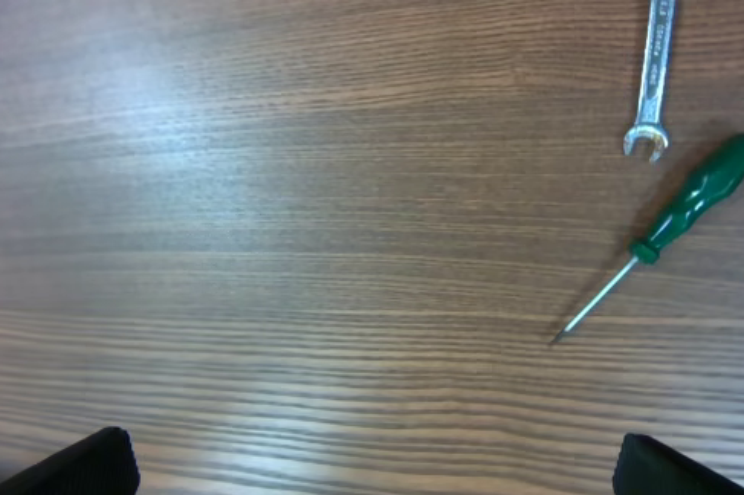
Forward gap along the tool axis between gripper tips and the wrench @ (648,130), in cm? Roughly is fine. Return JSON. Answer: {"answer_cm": 18}
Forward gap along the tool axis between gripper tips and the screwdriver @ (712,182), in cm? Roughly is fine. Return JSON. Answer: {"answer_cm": 16}
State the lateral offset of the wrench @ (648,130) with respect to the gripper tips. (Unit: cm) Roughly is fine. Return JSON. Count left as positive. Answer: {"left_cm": -14}
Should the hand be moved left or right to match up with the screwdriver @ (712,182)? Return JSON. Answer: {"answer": "right"}
